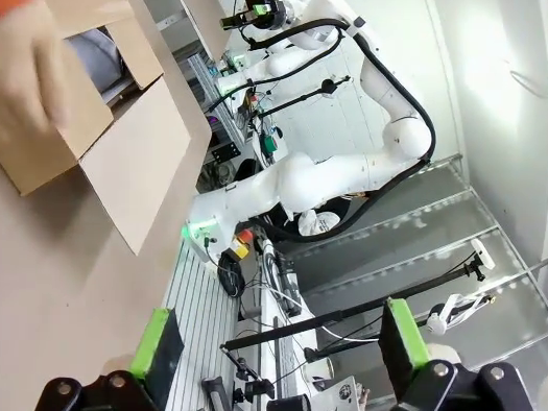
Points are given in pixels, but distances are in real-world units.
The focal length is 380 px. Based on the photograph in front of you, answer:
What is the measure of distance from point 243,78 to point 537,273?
286.1cm

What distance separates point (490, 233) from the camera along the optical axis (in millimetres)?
3117

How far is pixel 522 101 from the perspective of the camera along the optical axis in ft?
7.582

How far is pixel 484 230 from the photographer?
316.2cm

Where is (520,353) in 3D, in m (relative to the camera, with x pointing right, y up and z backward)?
(1.945, -1.147, -2.370)

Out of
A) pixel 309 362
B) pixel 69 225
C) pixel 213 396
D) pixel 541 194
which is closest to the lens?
pixel 69 225

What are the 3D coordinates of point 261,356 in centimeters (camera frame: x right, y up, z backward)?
(-3.3, -42.6, -100.9)

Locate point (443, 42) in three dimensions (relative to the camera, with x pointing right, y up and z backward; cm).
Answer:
(155.6, 149.1, -300.5)

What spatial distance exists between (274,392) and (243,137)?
4.937 ft

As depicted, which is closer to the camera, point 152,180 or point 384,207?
point 152,180

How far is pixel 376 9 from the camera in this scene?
287.3 cm

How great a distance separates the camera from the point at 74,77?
1.211ft

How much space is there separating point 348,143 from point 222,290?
8.225ft

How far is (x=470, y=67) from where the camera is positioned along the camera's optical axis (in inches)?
110.25

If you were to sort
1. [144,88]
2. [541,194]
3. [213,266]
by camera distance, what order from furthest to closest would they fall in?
[541,194] > [213,266] > [144,88]

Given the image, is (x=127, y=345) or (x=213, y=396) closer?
(x=127, y=345)

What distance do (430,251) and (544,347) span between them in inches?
54.04

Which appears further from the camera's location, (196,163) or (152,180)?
(196,163)

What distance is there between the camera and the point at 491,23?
227.4 centimetres

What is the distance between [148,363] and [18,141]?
34.0 centimetres

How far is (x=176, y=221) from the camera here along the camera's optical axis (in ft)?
2.355

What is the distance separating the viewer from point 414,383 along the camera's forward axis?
0.089 meters

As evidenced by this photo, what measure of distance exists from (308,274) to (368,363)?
1.178 metres
